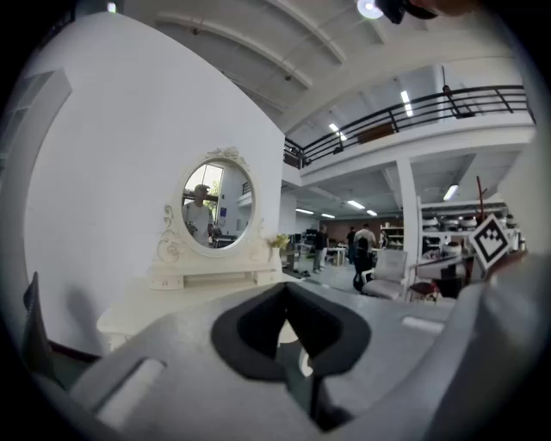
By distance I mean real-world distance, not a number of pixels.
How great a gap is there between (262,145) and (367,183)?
3662 mm

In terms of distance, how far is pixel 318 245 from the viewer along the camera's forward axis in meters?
4.630

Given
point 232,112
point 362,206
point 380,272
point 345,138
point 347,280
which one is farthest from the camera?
point 362,206

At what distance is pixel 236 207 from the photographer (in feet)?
3.095

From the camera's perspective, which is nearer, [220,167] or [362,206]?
[220,167]

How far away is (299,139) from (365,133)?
2696 mm

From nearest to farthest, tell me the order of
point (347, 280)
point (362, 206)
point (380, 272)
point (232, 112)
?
point (232, 112) < point (380, 272) < point (347, 280) < point (362, 206)

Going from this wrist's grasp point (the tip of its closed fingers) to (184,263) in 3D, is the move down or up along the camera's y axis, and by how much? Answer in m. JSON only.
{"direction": "down", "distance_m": 0.228}

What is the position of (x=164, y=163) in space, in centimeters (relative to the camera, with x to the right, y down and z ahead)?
(-70.8, -34.0, 60.8)

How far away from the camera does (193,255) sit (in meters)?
0.715

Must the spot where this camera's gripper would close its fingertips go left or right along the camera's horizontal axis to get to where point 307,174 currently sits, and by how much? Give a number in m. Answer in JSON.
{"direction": "right", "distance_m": 0.762}

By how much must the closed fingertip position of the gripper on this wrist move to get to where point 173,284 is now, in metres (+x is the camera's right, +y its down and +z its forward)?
(-0.583, 0.303, 0.431)

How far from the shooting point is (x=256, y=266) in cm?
90.6

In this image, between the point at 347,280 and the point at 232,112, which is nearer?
the point at 232,112

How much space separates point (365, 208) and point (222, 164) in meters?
5.952

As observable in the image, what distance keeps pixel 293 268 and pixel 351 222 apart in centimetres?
328.0

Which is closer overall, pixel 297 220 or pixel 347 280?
pixel 347 280

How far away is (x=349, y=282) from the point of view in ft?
10.775

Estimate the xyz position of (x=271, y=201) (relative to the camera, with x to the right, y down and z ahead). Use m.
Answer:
(-0.074, -0.150, 1.102)

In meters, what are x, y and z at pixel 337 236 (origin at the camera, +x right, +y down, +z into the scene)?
(2.569, 0.811, 5.606)

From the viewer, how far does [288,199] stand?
17.141ft

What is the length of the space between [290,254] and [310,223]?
1631 millimetres

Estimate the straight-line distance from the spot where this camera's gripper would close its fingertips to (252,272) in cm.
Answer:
85.1

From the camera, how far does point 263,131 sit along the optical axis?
1.068 meters

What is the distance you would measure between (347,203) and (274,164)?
4844 mm

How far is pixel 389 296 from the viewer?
1.294m

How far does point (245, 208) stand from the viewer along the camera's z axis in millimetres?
980
